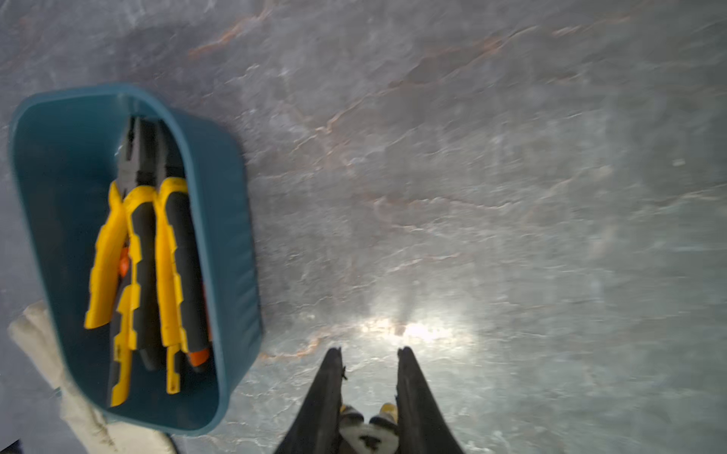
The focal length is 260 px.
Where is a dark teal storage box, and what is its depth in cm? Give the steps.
Pixel: (66, 128)
Edge pixels: (116, 84), (161, 430)
Size in pixels = sqrt((161 - 116)^2 + (430 - 84)^2) = 349 px
Real size ≈ 24.9 cm
Depth = focal length * real size / size in pixels = 260 * 24.9 / 349 = 18.6 cm
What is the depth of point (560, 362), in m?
0.20
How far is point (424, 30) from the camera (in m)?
0.17
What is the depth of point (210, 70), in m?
0.21
